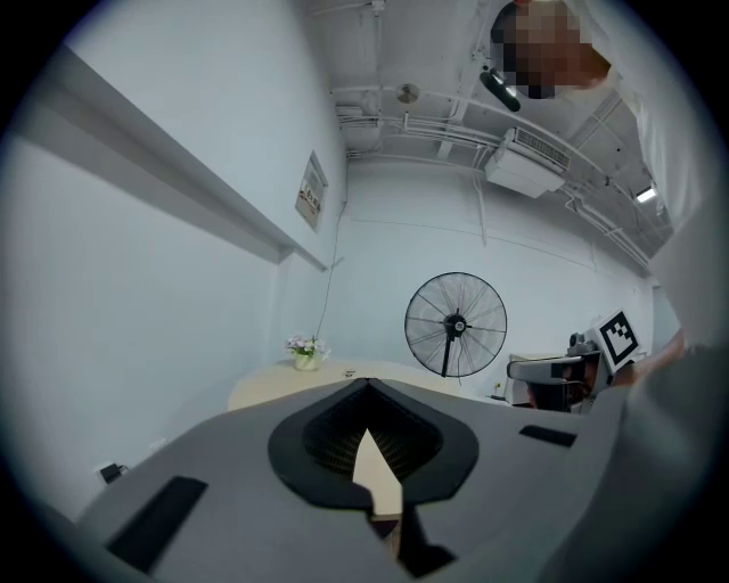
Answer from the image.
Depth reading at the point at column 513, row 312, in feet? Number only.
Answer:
6
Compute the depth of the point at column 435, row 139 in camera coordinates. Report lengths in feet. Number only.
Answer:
5
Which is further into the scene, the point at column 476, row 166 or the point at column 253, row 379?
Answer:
point at column 476, row 166
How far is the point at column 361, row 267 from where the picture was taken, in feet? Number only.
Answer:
6
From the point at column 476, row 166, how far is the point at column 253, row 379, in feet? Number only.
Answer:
10
